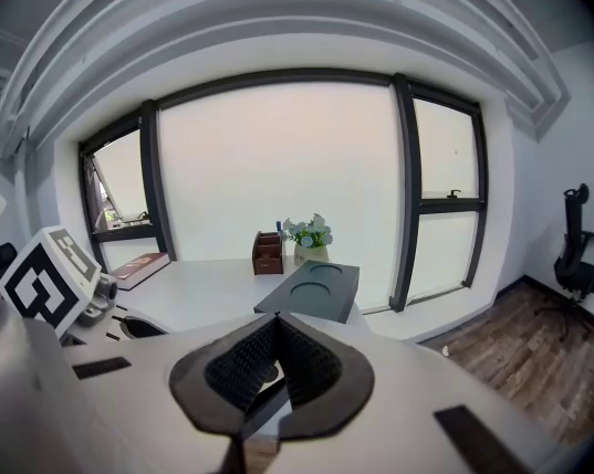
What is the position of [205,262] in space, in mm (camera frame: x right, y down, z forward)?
(-401, 115, 664)

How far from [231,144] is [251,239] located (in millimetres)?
606

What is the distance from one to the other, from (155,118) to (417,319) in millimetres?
2343

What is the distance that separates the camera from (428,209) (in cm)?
102.9

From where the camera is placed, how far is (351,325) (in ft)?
1.08

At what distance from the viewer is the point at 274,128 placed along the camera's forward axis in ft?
2.86

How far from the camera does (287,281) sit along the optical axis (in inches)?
15.05

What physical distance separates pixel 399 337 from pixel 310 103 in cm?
160.2

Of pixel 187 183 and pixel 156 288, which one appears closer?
pixel 156 288

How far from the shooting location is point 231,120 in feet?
2.73

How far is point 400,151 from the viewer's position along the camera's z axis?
94.9cm

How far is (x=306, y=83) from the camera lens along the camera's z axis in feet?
2.65

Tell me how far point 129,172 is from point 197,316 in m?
1.33

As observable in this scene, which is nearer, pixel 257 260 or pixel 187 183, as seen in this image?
pixel 257 260

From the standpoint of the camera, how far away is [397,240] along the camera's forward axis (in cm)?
112.1

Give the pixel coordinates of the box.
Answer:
(310, 288)

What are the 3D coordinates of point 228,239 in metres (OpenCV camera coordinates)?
(-0.444, 0.016, 1.026)

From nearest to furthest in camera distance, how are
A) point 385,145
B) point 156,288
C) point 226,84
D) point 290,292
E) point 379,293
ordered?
point 290,292
point 156,288
point 226,84
point 385,145
point 379,293
